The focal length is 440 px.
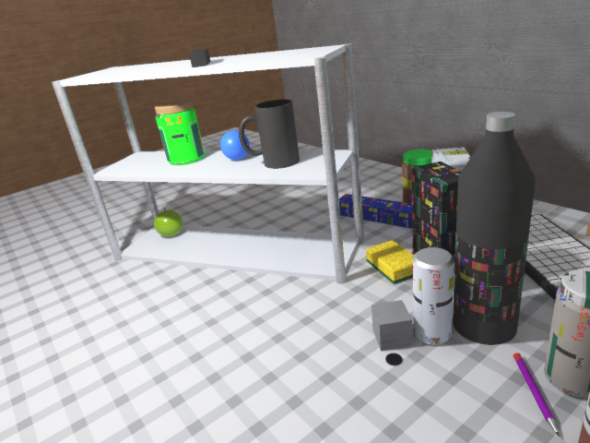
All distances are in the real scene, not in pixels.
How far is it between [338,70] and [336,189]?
1.162 meters

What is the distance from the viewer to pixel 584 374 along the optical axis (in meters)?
0.504

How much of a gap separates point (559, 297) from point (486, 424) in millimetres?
166

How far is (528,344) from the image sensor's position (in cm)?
60.9

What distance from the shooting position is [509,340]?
0.619 m

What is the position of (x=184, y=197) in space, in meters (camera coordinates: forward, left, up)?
(1.266, 0.314, 0.067)

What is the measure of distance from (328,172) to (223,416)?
381 millimetres

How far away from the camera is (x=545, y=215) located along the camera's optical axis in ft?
3.016

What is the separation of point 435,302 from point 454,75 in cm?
98.9

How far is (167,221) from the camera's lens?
995mm

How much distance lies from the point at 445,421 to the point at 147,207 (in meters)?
0.970

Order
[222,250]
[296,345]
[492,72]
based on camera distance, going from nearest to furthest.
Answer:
[296,345]
[222,250]
[492,72]

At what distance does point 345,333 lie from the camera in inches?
26.59

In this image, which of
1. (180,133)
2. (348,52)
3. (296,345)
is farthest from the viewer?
(180,133)

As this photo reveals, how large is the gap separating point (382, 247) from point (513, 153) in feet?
1.156

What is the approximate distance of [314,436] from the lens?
524mm

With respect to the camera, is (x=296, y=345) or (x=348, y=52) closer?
(x=296, y=345)

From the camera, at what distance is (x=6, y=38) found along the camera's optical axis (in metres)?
2.099

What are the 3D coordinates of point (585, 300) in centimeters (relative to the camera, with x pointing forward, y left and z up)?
(46.8, -30.7, -8.3)

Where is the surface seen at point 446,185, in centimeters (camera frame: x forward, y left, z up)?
(69.7, -23.8, 5.7)

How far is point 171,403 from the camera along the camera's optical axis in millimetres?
595

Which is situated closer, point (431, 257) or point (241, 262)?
point (431, 257)
